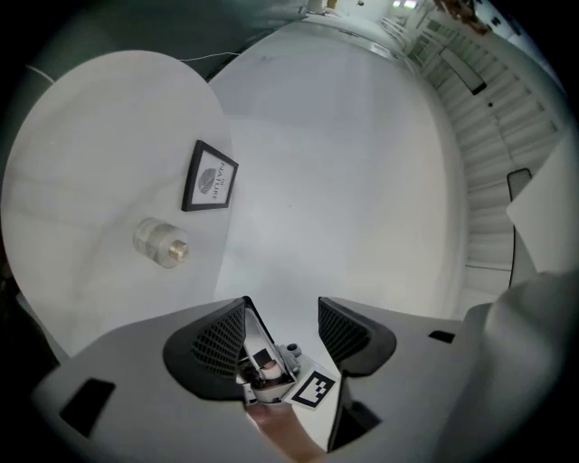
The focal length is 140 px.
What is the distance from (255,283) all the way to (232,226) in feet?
0.89

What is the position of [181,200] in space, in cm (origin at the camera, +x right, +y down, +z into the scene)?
(-23.3, -6.7, 24.6)

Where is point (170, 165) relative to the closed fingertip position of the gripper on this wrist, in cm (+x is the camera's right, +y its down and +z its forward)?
(-22.5, -17.5, 7.8)

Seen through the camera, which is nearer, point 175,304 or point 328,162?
point 175,304

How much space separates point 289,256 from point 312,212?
0.724ft

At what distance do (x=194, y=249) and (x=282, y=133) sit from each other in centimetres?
67.3

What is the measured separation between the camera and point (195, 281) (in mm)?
378

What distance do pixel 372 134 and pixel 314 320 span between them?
1090 mm

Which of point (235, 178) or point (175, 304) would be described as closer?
point (175, 304)

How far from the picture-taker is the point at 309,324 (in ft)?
1.89

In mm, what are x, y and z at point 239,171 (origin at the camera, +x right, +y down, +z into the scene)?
(-238, -286, 597)

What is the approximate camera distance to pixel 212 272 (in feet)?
1.59

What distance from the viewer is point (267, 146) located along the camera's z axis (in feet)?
2.01

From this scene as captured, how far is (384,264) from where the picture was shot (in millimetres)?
606

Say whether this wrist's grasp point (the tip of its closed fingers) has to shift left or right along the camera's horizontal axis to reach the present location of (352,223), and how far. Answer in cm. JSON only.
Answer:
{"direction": "right", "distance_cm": 28.8}

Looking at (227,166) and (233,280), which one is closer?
(227,166)

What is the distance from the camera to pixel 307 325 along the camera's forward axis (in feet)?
1.89

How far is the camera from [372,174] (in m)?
0.63

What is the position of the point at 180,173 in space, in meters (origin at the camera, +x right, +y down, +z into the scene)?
(-0.219, -0.117, 0.219)

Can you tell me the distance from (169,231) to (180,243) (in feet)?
0.09

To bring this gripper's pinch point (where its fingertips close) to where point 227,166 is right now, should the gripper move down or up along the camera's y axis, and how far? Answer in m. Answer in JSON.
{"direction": "up", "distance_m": 0.249}

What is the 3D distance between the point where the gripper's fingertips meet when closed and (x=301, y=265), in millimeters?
488

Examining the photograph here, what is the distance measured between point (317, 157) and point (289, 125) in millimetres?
249

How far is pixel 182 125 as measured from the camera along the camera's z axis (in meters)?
0.17

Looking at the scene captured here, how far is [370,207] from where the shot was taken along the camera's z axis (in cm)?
61.7
